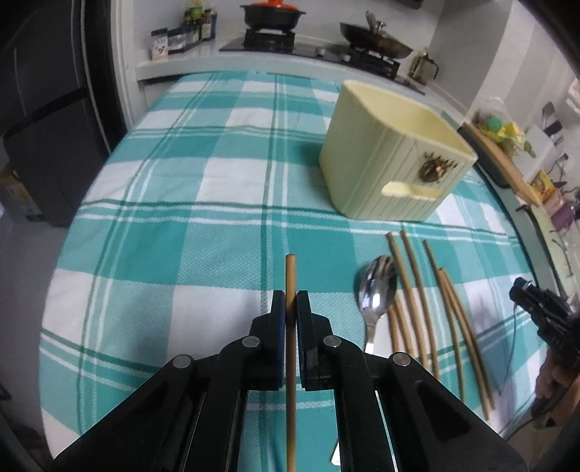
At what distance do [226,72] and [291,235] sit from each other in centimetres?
54.1

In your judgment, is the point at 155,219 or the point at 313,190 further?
the point at 313,190

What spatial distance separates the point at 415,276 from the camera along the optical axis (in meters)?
0.221

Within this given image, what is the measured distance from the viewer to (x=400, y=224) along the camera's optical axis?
0.861ft

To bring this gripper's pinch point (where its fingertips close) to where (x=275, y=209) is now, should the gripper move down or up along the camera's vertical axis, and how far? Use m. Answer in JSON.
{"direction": "up", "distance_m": 0.068}

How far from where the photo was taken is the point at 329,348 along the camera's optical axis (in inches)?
2.76

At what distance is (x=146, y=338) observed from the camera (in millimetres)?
147

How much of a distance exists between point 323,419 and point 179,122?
448 millimetres

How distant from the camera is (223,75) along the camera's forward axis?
18.06 inches

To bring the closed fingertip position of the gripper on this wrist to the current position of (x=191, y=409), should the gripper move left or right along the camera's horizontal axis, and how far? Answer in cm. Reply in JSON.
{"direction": "left", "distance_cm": 2.9}

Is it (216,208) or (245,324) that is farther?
(216,208)

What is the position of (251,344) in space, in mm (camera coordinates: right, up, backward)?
(-13, -36, -73)

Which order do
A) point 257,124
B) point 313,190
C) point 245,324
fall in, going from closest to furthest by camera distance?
point 245,324 < point 313,190 < point 257,124

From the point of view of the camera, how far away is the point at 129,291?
0.165 meters

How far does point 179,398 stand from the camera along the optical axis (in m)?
0.045

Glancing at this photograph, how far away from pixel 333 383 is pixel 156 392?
56 millimetres

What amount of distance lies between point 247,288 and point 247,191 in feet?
0.376

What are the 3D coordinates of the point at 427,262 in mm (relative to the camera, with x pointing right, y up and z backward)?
(173, -27, -238)

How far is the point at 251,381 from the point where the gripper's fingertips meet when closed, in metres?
0.070

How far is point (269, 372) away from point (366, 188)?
0.194 metres

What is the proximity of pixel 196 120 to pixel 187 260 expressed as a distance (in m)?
0.267

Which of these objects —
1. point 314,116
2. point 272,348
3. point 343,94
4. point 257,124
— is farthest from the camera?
point 314,116

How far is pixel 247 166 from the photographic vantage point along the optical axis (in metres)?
0.272

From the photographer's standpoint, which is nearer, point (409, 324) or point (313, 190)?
point (409, 324)

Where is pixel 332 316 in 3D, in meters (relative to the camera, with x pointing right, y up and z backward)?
(0.040, -0.067, -0.187)

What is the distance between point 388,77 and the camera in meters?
0.593

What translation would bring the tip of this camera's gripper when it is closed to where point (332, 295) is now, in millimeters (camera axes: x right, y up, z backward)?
(41, -16, -68)
